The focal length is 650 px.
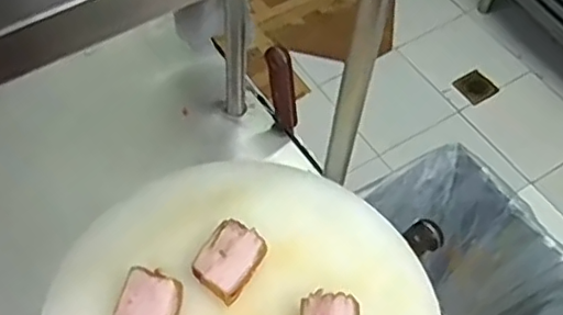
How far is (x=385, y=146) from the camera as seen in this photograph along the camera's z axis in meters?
1.83

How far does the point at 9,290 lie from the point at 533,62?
170.4 centimetres

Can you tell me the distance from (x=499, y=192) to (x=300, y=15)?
1.21 metres

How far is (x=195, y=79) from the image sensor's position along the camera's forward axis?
849 millimetres

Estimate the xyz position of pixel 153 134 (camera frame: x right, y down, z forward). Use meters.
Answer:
(-0.168, -0.030, 0.842)

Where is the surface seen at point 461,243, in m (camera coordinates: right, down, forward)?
(0.306, 0.146, 1.118)

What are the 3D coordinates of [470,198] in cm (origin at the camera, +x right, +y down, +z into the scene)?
(31.2, 6.8, 108.9)

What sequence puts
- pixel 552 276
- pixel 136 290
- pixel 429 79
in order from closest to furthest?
pixel 136 290
pixel 552 276
pixel 429 79

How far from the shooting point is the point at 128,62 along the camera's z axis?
0.84 metres

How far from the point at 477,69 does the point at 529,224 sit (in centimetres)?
104.3

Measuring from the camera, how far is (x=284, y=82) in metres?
0.77

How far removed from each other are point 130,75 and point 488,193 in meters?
0.60

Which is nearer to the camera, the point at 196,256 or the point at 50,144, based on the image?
the point at 196,256

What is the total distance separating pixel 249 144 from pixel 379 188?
0.900ft

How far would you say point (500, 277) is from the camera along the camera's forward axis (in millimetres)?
1077

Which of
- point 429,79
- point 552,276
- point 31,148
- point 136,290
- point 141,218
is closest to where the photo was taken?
point 136,290

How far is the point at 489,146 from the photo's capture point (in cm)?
183.9

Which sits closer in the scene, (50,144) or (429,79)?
(50,144)

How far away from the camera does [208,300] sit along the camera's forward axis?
1.921ft

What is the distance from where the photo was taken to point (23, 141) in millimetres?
819

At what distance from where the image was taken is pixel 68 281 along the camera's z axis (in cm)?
58.4

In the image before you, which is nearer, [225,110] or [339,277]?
[339,277]
